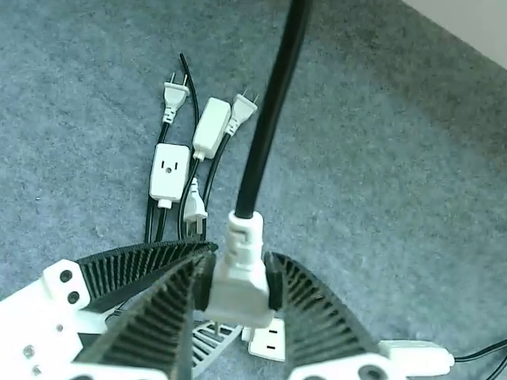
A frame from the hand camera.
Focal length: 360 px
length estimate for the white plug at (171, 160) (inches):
2.3
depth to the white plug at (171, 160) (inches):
12.6
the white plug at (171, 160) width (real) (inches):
1.2
